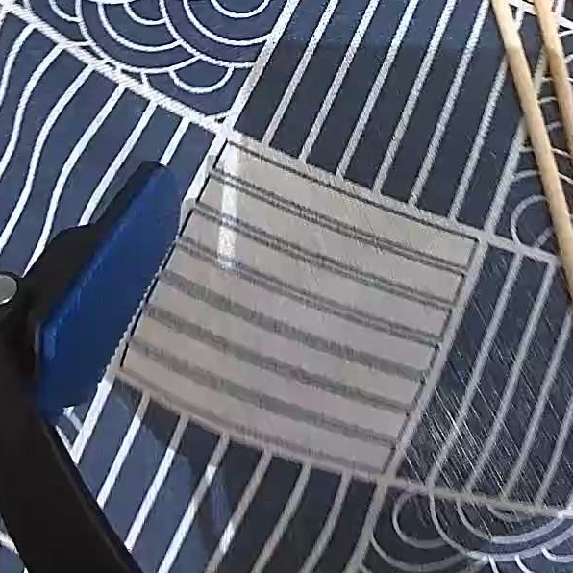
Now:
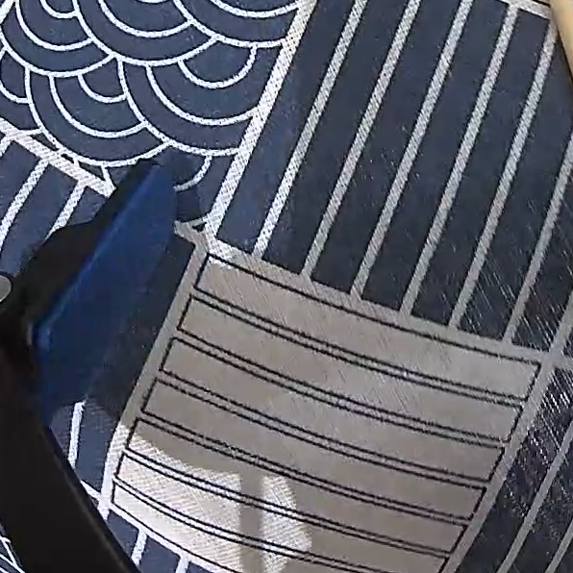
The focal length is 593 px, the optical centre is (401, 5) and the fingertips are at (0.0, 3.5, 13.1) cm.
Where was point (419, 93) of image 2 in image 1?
[390, 33]
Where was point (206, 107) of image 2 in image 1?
[230, 31]
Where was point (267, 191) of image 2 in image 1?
[275, 95]
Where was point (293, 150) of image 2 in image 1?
[296, 66]
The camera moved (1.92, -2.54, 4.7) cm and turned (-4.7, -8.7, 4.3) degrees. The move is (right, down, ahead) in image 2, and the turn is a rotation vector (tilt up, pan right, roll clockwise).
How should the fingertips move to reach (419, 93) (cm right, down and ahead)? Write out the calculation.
Same point in image 1: (390, 33)
Lens distortion: small
Corrected for the turn = (390, 33) rotated by (4.7, 8.7, -4.3) degrees = (481, -18)
Shift in y = -18 − 93 = -111 px
Pixels from centre = -18 − 5 = -23 px
Depth = (focal length × move down − pixels from centre × move ahead) ÷ shift = (593 × (-2.54) − (-23) × 4.7) ÷ (-111) = (-1506.22 − (-108.1)) ÷ (-111) = -1398.12 ÷ (-111) = 12.6 cm
Right of the camera = (x − centre x) × depth ÷ focal length = (419 − 401) × 12.6 ÷ 593 = 0.4 cm
Down from the camera = (y − centre y) × depth ÷ focal length = (93 − 5) × 12.6 ÷ 593 = 1.9 cm
Offset = (right, down, depth) − fingertips = (0.4, 1.9, 12.6) − (0.0, 3.5, 13.1) = (0.4, -1.6, -0.5) cm
Would the fingertips close on that exact spot? maybe
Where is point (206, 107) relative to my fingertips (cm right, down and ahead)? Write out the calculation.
Same point in image 1: (230, 31)
Lens distortion: small
Corrected for the turn = (230, 31) rotated by (4.7, 8.7, -4.3) degrees = (325, -9)
Shift in x = 325 − 206 = 119 px
Pixels from centre = 325 − 401 = -76 px
Depth = (focal length × move right − pixels from centre × move ahead) ÷ shift = (593 × 1.92 − (-76) × 4.7) ÷ 119 = (1138.56 − (-357.2)) ÷ 119 = 1495.76 ÷ 119 = 12.6 cm
Right of the camera ≈ -4.4 cm
Down from the camera ≈ 2.3 cm
Offset = (right, down, depth) − fingertips = (-4.4, 2.3, 12.6) − (0.0, 3.5, 13.1) = (-4.4, -1.2, -0.5) cm
Would the fingertips close on that exact spot? maybe
